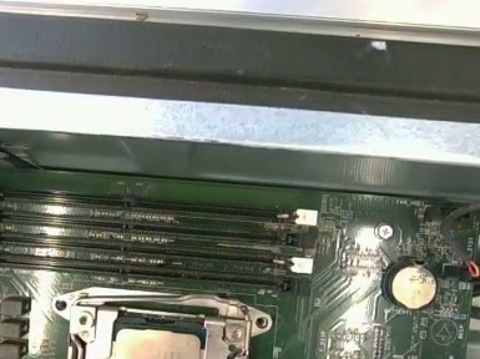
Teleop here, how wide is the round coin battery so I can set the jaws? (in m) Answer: In reality, the round coin battery is 0.024 m wide.
